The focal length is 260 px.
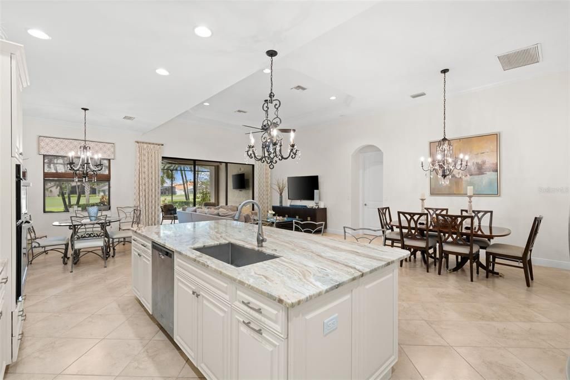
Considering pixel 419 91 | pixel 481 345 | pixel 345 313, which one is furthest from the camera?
pixel 419 91

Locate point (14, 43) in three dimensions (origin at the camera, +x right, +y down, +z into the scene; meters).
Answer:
(-1.75, -0.95, 1.70)

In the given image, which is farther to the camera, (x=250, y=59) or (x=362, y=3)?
(x=250, y=59)

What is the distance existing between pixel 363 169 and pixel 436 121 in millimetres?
2258

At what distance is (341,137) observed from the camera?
290 inches

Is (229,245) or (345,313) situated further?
(229,245)

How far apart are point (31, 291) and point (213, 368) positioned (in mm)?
3299

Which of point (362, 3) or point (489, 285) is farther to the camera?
point (489, 285)

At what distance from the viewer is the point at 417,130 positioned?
579 centimetres

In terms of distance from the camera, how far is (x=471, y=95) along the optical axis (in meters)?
5.05

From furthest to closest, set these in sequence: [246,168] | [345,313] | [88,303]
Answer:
[246,168] > [88,303] > [345,313]

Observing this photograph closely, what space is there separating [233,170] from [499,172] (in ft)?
22.7

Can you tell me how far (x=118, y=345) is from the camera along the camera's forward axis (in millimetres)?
2227

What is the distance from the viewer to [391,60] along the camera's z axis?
3816 millimetres

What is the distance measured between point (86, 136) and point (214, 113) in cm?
311

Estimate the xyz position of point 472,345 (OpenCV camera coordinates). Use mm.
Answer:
(1579, 1307, 2209)

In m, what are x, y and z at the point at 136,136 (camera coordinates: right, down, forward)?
(-3.93, -1.42, 6.91)

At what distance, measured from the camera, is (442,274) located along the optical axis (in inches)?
155

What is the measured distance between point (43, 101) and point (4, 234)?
169 inches

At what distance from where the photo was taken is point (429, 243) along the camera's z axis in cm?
408

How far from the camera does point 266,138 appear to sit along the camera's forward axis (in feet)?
12.0

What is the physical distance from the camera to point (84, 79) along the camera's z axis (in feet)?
12.4

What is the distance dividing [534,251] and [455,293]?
249 centimetres
